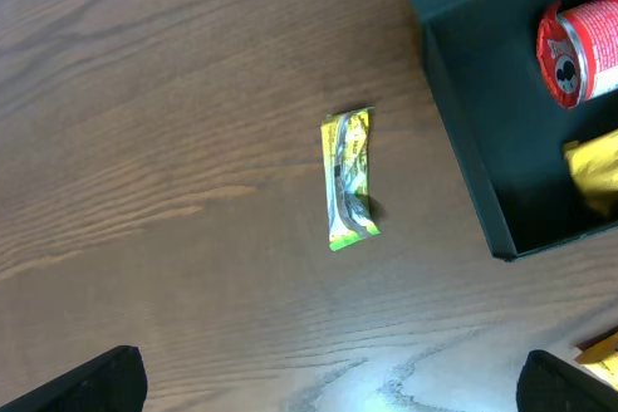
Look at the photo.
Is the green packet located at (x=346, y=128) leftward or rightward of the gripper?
Right
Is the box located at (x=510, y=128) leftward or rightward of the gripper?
Right
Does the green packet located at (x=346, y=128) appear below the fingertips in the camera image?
No
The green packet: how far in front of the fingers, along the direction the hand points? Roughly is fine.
About 28 cm
